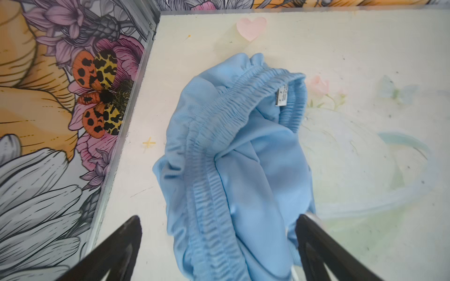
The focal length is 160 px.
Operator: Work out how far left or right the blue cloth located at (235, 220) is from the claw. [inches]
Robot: About 0.6in to the right, I think.
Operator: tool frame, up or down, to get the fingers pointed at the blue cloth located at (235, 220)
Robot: Go down.
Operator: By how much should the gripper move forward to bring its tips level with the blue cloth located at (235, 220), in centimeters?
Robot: The blue cloth located at (235, 220) is 2.9cm ahead.
